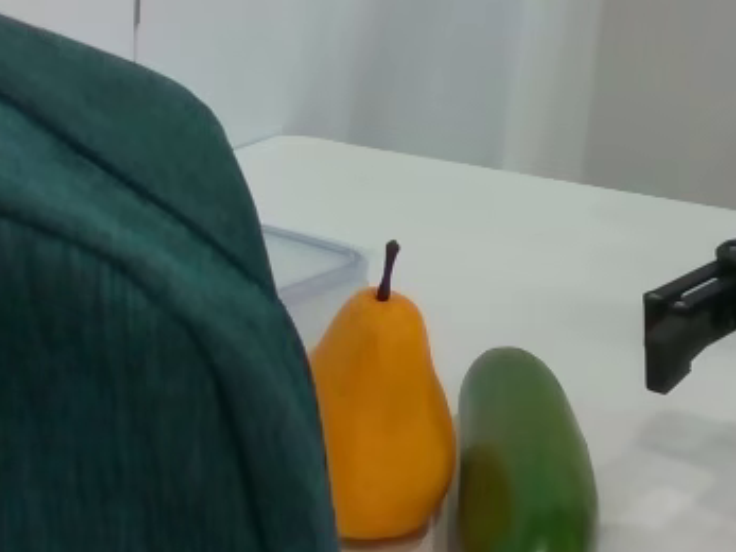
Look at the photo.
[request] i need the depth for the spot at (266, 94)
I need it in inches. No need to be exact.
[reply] 37 inches
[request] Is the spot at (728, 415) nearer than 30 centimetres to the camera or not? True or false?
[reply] false
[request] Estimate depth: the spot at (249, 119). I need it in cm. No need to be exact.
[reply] 92 centimetres
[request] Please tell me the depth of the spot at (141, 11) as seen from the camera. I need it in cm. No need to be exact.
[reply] 78 centimetres
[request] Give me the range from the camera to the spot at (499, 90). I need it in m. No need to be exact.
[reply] 1.34 metres
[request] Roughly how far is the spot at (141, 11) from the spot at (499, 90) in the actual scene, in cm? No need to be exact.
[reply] 63 centimetres
